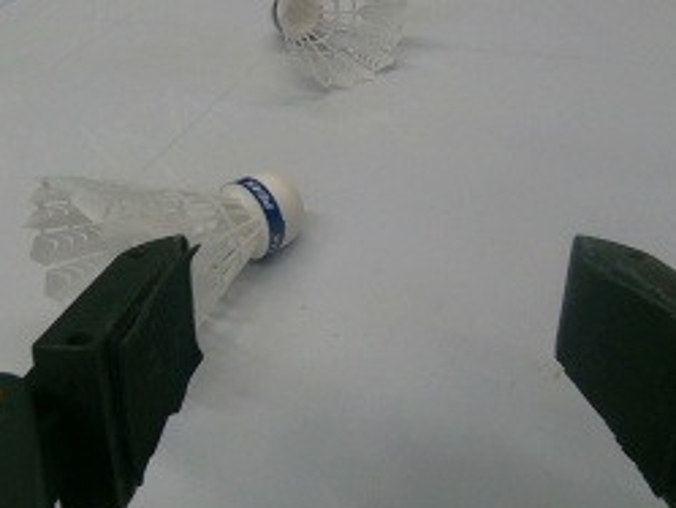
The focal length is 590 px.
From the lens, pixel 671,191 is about 20 centimeters away.
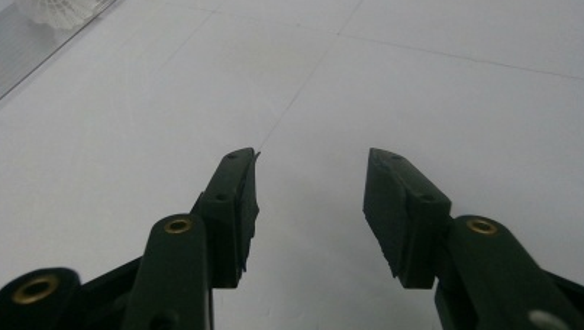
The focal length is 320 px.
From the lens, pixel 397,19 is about 22 centimeters away.
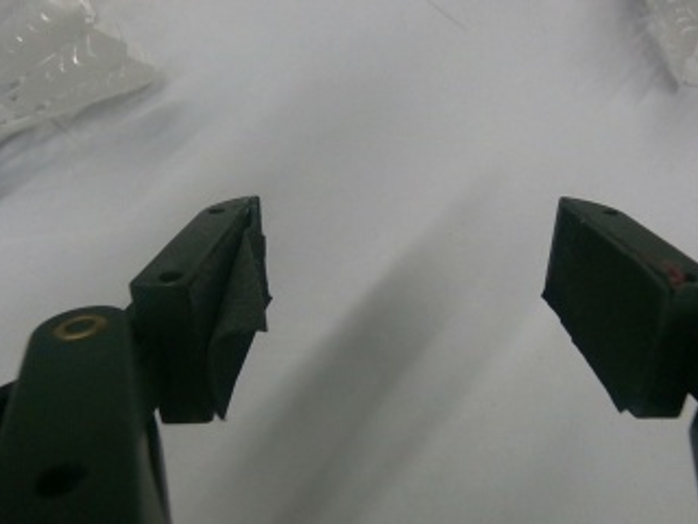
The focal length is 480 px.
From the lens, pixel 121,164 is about 15 centimeters away.
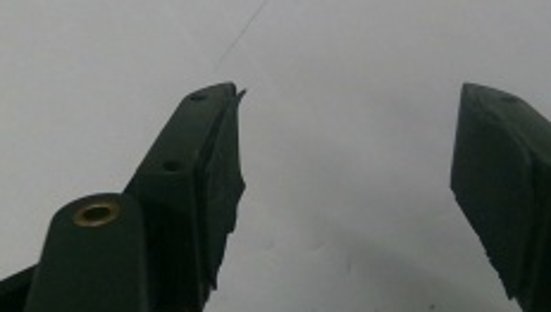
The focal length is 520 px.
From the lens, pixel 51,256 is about 7 centimeters away.
